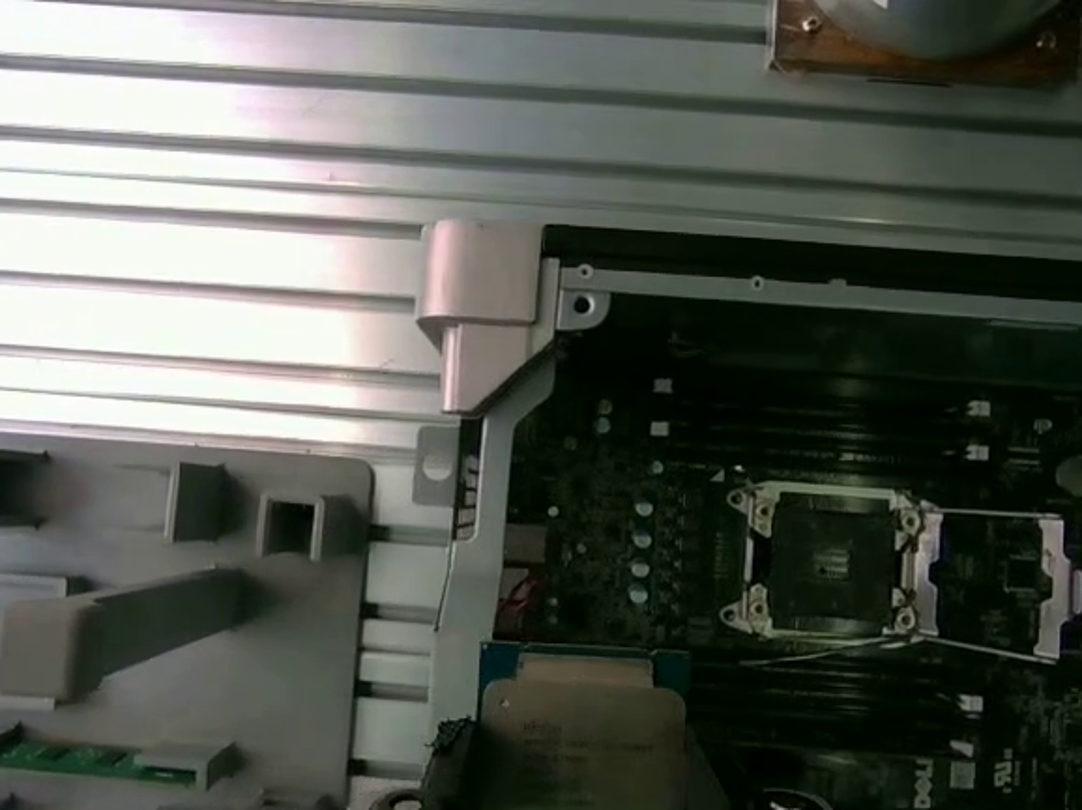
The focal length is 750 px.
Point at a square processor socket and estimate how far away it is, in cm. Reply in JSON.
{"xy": [828, 543], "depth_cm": 35.3}
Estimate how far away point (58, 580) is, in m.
0.367
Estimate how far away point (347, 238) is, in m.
0.391
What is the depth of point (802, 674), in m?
0.351
